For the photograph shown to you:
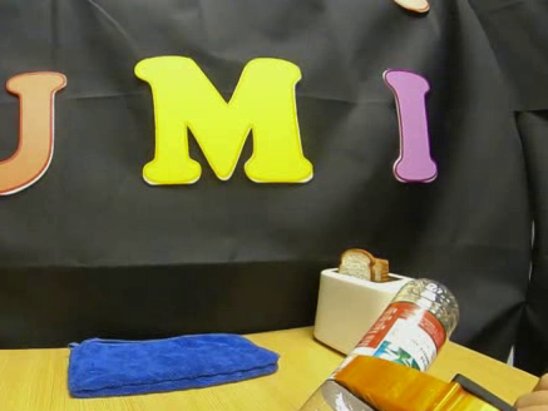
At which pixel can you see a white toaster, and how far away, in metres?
[354,307], 0.675 metres

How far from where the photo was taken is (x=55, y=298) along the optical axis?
1.962ft

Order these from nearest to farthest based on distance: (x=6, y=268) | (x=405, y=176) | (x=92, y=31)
(x=6, y=268)
(x=92, y=31)
(x=405, y=176)

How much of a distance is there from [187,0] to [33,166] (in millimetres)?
534

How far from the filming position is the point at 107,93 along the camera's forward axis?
689 millimetres

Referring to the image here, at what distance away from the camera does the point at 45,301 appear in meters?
0.591

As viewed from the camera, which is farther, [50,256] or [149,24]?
[149,24]

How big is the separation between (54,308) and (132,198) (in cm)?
26.6

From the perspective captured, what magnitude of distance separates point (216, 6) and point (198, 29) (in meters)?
0.093

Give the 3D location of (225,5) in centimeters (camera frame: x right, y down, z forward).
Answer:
(-5.0, -50.2, 80.3)

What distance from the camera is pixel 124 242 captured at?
653 millimetres

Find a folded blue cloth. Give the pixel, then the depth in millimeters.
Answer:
(169, 361), 548 millimeters

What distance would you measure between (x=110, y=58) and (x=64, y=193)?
1.068 feet

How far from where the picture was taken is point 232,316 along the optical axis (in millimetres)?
731

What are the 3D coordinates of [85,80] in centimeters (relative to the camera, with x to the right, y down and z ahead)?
(-33.1, -28.5, 68.2)

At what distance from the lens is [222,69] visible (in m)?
0.768

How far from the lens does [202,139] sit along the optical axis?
2.407ft

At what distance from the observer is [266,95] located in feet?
2.589

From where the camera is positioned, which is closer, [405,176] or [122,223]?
[122,223]
